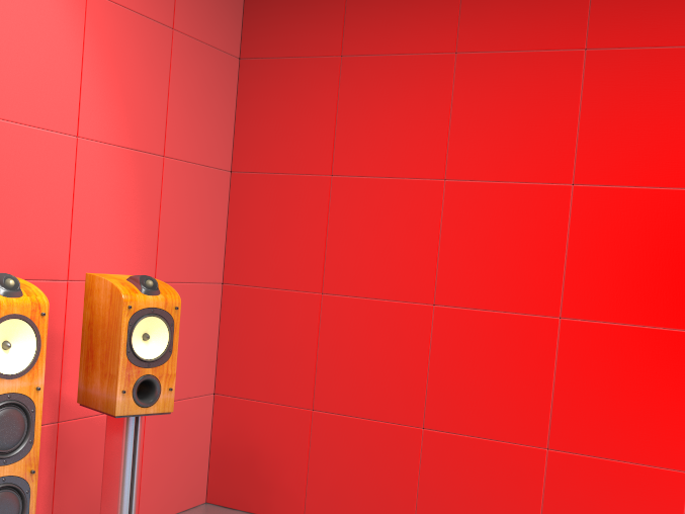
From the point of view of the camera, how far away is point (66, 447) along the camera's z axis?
3.15 meters

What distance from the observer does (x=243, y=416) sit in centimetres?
394

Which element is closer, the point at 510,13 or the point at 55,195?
the point at 55,195

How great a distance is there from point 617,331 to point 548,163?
2.22 feet

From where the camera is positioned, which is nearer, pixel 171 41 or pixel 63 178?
pixel 63 178

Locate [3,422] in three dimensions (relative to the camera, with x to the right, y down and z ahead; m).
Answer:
(-0.83, 0.41, 2.17)

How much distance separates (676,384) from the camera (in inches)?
126

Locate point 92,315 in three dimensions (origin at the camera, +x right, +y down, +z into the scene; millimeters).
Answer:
(-760, 177, 2708)

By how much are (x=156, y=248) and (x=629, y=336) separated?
1.83 m

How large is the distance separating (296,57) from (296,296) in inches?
40.5

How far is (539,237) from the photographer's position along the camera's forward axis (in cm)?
342

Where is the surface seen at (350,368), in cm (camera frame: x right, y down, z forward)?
(3, 47, 373)

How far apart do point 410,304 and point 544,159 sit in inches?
30.3

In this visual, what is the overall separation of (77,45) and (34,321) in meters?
1.23

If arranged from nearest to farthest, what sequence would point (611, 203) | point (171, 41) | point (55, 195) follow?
point (55, 195) → point (611, 203) → point (171, 41)

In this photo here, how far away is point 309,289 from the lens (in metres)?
3.83

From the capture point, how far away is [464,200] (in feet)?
11.7

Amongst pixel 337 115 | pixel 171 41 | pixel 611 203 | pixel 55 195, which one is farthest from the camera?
pixel 337 115

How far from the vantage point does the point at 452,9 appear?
3606mm

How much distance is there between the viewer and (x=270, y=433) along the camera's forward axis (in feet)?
12.7

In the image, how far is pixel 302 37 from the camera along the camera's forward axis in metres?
3.89

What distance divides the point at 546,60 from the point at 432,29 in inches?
19.1

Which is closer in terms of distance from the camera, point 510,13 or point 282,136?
point 510,13
